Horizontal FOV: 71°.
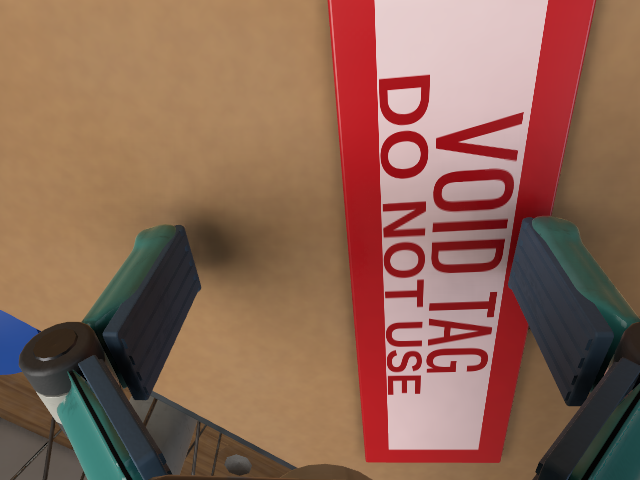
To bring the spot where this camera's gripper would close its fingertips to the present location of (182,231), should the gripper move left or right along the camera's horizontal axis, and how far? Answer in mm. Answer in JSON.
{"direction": "left", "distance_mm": 49}

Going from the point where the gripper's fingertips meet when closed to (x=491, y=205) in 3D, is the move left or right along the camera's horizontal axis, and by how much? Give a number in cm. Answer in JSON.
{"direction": "right", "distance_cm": 4.1}

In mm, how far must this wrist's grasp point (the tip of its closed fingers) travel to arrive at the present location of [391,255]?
15

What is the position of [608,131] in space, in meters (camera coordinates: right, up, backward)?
(0.077, 0.029, -0.120)

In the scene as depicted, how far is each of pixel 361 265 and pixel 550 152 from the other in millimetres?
63

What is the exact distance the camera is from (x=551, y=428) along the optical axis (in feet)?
0.624

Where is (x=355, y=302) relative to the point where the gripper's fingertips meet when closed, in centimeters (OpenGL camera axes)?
(0.3, -1.7, -1.7)

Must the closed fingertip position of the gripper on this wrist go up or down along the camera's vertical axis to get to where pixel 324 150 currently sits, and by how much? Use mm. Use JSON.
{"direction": "up", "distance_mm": 29}

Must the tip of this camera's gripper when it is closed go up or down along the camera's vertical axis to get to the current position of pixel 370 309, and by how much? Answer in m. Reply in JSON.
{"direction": "down", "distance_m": 0.020}

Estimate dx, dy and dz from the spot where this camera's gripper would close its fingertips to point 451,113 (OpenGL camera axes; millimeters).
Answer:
(25, 37, 20)

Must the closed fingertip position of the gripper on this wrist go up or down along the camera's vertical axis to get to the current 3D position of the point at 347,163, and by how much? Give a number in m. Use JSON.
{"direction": "up", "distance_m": 0.025}

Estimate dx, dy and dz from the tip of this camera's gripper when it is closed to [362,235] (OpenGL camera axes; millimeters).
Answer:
(4, 5, -2)

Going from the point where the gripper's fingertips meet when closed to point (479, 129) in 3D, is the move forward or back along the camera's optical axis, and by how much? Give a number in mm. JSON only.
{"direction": "back", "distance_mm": 19}

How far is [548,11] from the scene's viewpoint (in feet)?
0.333

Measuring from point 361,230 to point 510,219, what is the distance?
1.72 inches

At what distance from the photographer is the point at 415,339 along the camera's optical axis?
161 mm

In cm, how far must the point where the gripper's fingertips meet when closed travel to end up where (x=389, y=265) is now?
1.6

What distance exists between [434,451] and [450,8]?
0.576 ft

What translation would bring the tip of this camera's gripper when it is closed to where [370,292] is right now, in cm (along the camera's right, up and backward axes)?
(0.8, -1.4, -1.4)

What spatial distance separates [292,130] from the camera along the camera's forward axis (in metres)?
0.125
